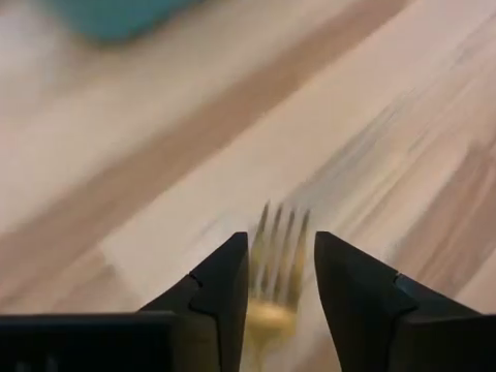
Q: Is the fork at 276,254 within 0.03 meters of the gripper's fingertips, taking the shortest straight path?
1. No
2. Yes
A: 1. No
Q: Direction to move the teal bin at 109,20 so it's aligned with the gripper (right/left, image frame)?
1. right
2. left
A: 1. right
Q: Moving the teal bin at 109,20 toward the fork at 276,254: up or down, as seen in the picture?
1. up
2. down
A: 2. down
